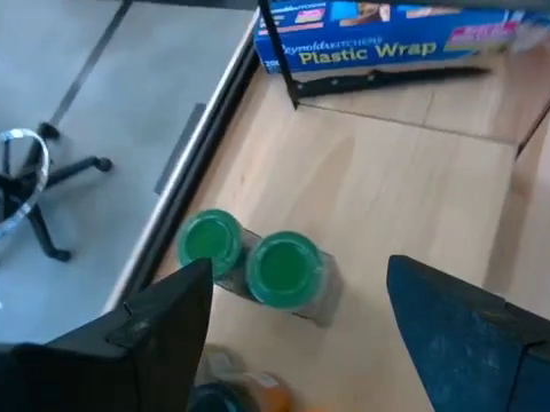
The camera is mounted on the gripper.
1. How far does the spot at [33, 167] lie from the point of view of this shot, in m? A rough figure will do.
1.46m
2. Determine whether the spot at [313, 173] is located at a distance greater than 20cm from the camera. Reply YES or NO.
YES
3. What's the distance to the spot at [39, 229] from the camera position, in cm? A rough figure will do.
140cm
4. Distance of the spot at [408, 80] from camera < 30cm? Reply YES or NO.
NO
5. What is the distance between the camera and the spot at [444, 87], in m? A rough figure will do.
0.39m
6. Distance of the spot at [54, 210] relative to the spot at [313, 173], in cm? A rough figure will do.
153cm
